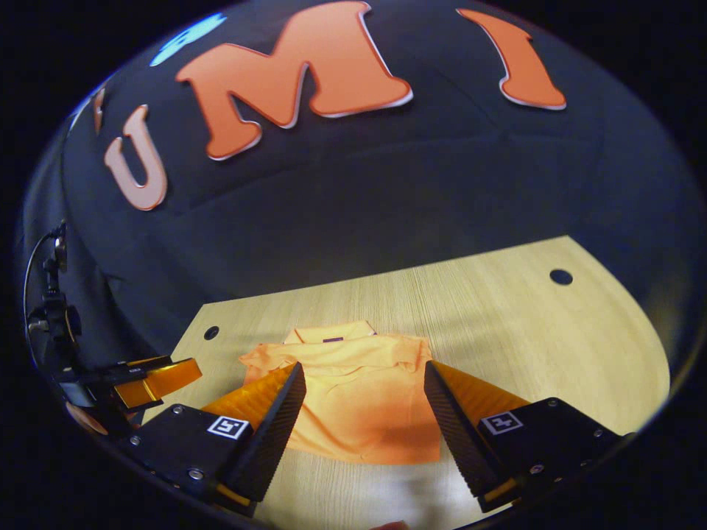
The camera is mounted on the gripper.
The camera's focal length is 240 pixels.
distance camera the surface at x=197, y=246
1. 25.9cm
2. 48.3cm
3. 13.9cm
2

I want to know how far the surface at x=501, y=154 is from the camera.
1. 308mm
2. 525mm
1

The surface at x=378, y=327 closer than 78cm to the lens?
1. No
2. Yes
2

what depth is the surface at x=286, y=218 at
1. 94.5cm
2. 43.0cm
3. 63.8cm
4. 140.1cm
2

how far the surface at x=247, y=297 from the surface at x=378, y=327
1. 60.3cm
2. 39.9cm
2

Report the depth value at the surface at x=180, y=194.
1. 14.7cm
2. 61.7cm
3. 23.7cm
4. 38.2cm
4

